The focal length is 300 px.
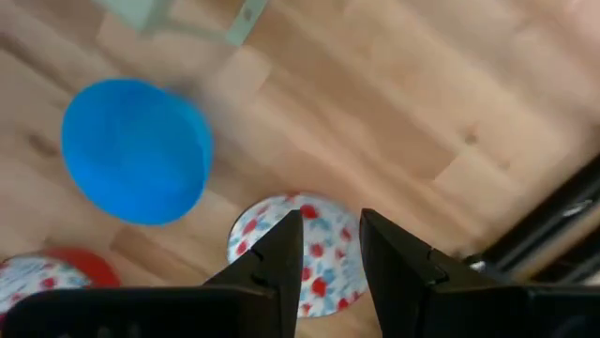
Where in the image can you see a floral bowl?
[323,236]

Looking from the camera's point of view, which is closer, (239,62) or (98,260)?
(239,62)

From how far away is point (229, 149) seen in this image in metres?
0.278

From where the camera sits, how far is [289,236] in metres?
0.082

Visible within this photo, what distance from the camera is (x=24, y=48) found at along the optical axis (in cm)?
26.3

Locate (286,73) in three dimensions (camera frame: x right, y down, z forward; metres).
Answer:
(-0.016, -0.080, 0.251)

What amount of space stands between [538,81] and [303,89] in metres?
0.186

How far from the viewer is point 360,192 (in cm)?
28.1

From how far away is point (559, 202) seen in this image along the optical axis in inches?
10.20

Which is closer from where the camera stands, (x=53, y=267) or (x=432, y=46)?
(x=432, y=46)

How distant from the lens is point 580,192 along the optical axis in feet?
0.819

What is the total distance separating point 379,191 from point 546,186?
0.144 metres

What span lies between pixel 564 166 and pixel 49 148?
47.2cm

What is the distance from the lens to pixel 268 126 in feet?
0.878

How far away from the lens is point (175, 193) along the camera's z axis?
284 mm

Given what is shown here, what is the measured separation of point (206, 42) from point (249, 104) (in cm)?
6.0

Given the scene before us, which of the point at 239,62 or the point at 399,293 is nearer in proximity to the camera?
the point at 399,293

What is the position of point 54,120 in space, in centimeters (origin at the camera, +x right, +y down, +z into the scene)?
(-23.6, -4.7, 28.3)

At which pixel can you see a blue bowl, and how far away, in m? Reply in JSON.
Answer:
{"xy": [136, 151], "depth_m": 0.281}
